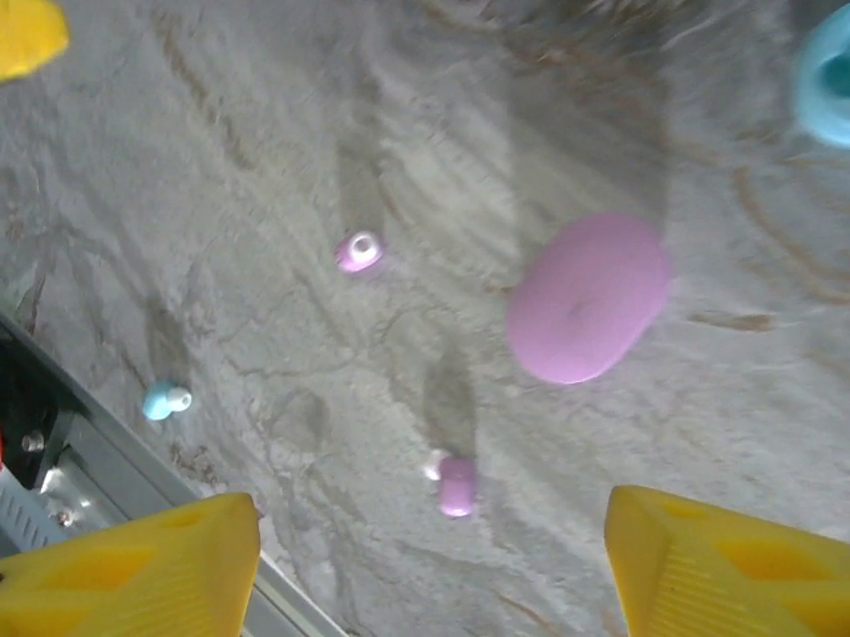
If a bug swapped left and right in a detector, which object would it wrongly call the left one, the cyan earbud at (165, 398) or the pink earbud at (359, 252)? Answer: The pink earbud.
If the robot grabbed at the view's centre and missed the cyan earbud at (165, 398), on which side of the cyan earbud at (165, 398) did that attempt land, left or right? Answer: Right.
